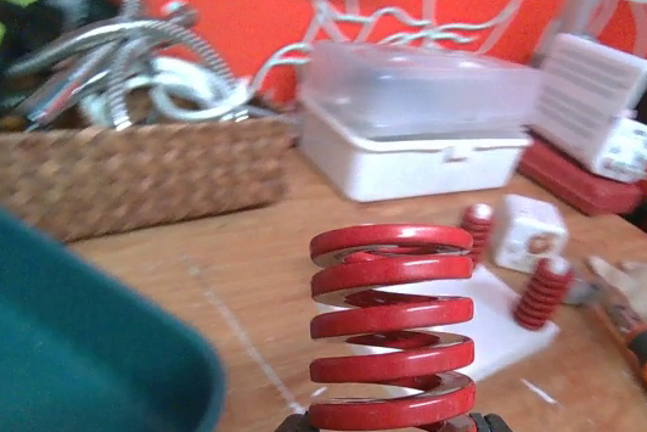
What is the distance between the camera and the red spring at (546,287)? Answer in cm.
35.2 cm
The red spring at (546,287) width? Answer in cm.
2.9 cm
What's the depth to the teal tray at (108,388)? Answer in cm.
25.8 cm
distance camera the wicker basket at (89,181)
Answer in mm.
328 mm
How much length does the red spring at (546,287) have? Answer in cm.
6.2 cm
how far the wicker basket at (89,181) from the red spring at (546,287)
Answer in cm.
33.6 cm
